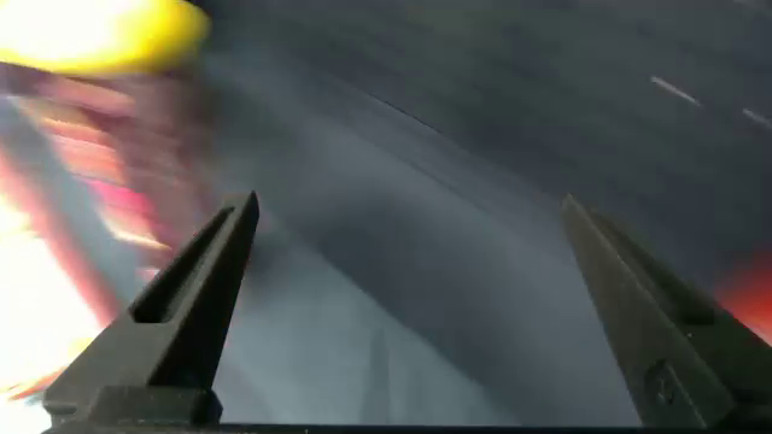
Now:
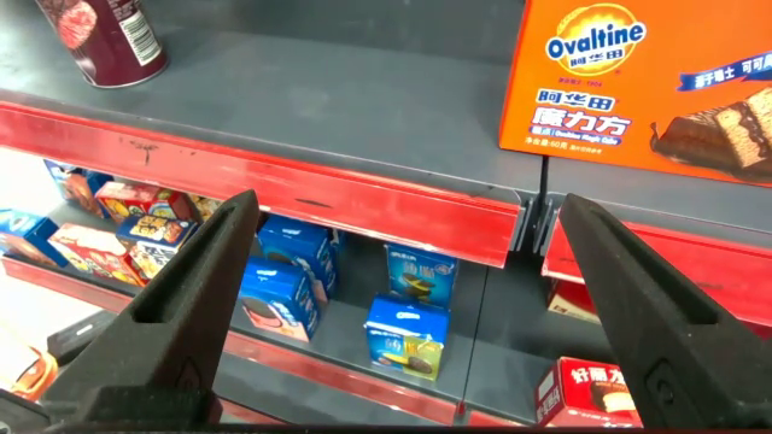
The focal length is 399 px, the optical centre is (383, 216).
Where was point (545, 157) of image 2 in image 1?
out of view
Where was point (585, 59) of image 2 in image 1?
out of view
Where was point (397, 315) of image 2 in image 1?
out of view
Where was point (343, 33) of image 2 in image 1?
[432, 324]
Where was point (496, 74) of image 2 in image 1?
out of view
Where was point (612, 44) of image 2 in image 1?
out of view
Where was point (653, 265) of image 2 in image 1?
on the gripper
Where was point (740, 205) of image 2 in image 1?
out of view
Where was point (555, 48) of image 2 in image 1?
out of view
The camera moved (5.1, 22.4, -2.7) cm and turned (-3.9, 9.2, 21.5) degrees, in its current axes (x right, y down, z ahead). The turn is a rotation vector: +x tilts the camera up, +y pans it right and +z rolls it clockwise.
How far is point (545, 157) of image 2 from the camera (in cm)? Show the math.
Match in image 1: out of view, so can't triangulate
Depth by eye ≈ 24.0 cm
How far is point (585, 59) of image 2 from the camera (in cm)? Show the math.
Match in image 1: out of view, so can't triangulate
Depth by eye ≈ 18.9 cm
